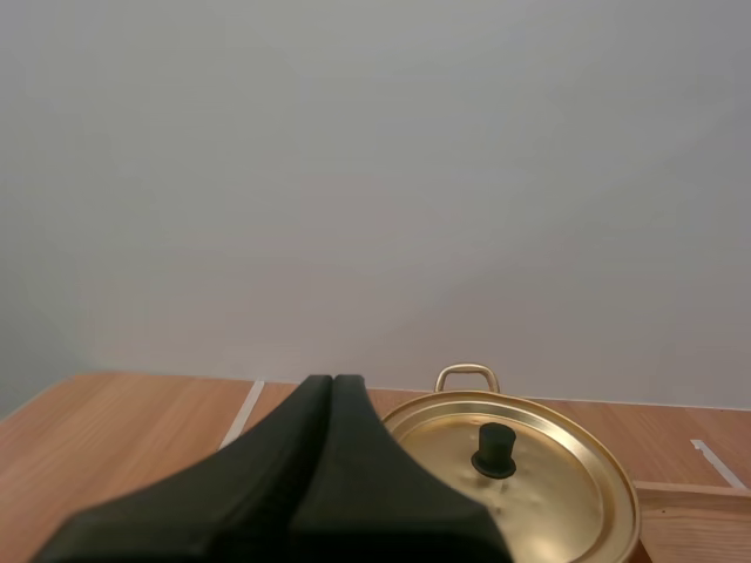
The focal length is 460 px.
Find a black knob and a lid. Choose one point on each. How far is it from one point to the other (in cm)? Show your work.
Black knob: pixel (491, 460), depth ≈ 28.5 cm
Lid: pixel (559, 497), depth ≈ 27.1 cm
Gap across the image ≈ 4.2 cm
Depth gap = 28.5 - 27.1 = 1.4 cm
Straight-line distance = √(gap across the image² + depth gap²) = √(4.2² + 1.4²) = 4.4 cm
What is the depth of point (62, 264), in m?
0.474
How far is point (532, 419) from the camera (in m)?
0.349
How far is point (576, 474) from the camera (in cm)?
29.6
